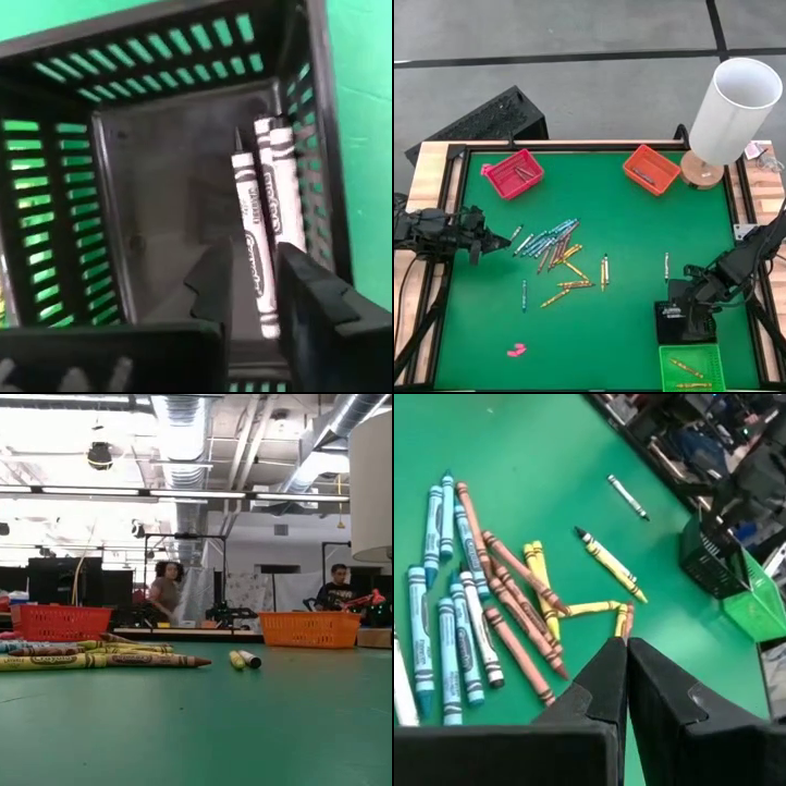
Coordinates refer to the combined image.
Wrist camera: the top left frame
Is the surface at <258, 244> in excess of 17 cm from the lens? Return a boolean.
False
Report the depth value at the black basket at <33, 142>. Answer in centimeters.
Approx. 13.4 cm.
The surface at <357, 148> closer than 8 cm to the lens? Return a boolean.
False
